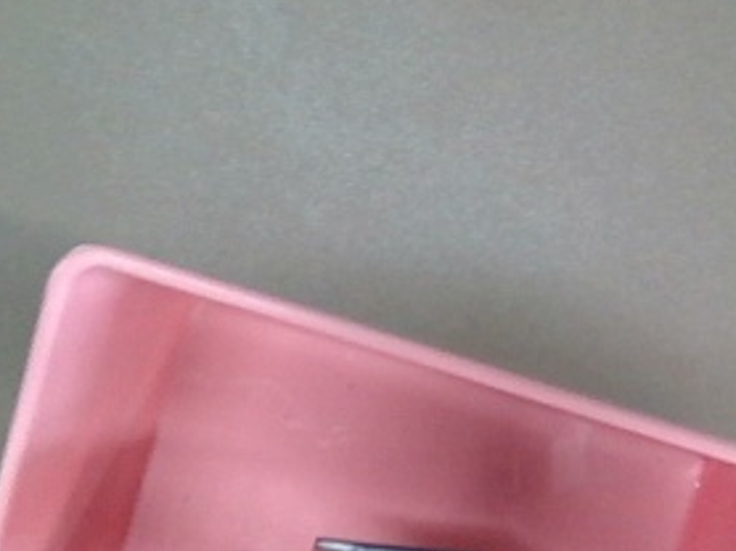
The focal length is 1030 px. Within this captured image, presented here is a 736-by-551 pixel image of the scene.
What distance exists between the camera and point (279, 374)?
24.4 centimetres

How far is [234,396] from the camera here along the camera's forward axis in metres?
0.245

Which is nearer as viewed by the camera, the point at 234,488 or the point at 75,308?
the point at 75,308

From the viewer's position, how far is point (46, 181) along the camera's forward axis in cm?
24.8

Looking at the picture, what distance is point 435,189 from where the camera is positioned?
24.1cm

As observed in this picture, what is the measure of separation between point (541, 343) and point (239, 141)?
3.35 inches

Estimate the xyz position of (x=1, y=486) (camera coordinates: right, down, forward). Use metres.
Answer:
(-0.062, 0.036, 0.175)

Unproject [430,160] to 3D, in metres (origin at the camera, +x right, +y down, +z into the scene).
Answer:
(0.015, -0.027, 0.241)

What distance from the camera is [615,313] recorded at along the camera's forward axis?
0.239 m

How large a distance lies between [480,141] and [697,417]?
0.083 metres

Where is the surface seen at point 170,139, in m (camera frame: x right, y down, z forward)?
(-0.046, -0.032, 0.246)

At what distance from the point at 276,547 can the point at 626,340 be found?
0.318 feet

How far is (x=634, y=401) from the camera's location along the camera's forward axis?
0.239 metres

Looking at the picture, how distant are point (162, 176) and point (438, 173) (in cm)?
6.5

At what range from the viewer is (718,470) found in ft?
0.744

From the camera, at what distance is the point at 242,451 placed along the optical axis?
0.805 ft

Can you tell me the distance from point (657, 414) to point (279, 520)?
9.4 centimetres

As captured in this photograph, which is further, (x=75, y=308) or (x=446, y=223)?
(x=446, y=223)

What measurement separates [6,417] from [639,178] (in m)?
0.161

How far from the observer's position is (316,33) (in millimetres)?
243

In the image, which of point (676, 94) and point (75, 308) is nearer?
point (75, 308)
